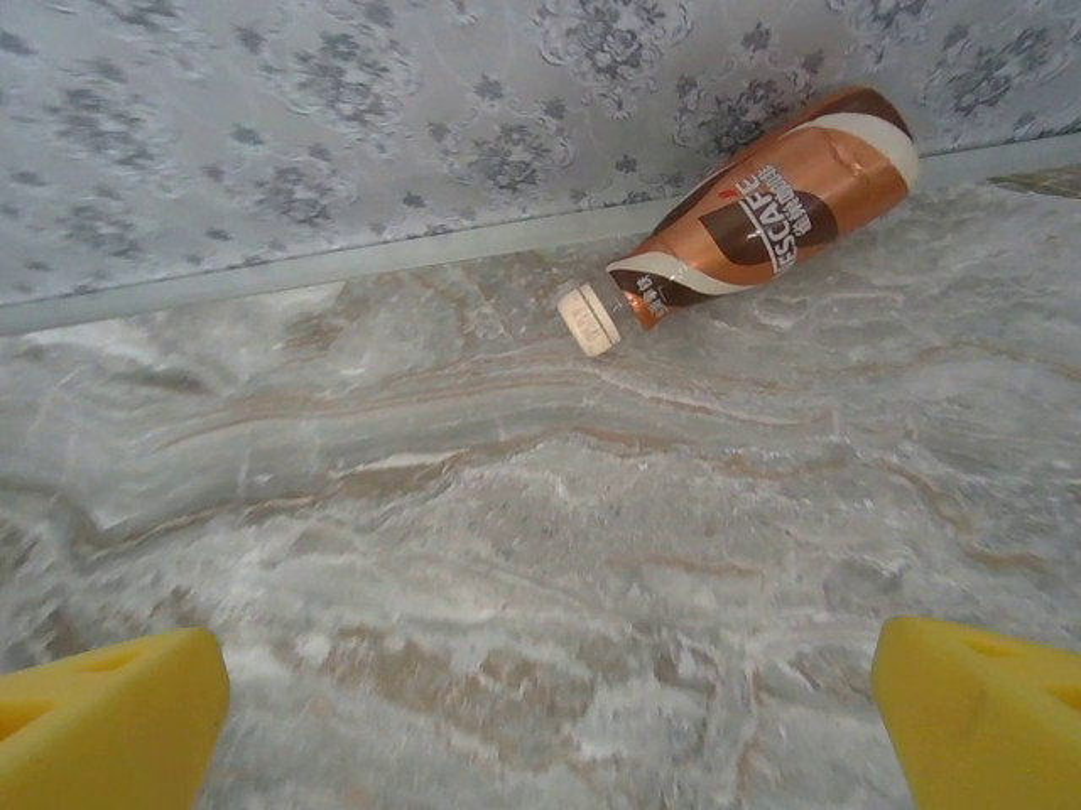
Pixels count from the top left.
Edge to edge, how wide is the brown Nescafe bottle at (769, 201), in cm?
5.3

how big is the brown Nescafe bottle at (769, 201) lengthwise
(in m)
0.163

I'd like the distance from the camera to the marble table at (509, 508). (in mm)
309

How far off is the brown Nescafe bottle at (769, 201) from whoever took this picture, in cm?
27.6

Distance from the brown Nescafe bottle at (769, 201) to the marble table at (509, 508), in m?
0.177

